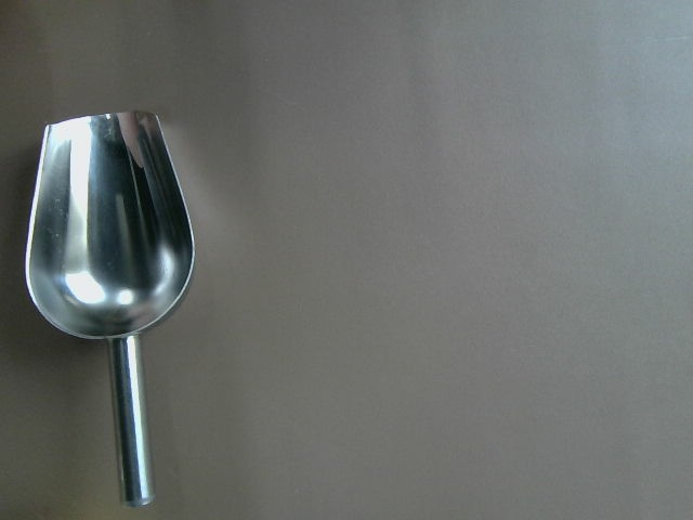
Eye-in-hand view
1. From this vantage point, how far off is the spot at (611, 132)?
Options: 35.4 cm | 12.3 cm | 20.9 cm
35.4 cm
2. Camera-to-spot at (230, 184) range?
Options: 33.6 cm | 7.8 cm | 16.2 cm
33.6 cm
3. The spot at (579, 504) — depth?
Options: 8.6 cm | 71.6 cm | 35.3 cm | 17.4 cm
35.3 cm
4. Is the spot at (640, 72) or the spot at (49, 133) the nearer one?
Options: the spot at (49, 133) | the spot at (640, 72)
the spot at (49, 133)
5. Report the depth value at the spot at (79, 194).
Options: 14.8 cm | 31.1 cm
31.1 cm
